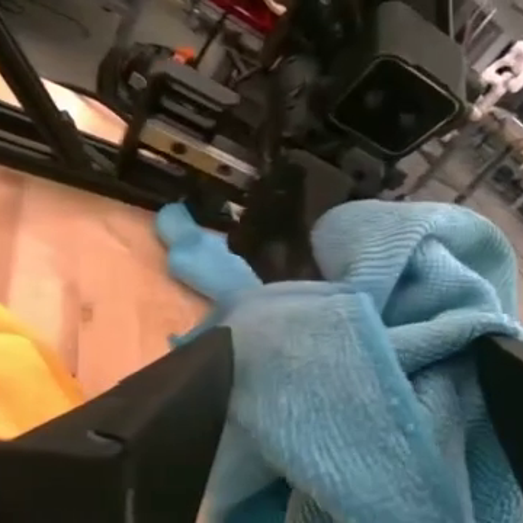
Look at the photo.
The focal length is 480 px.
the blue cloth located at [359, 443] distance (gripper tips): 24 millimetres.
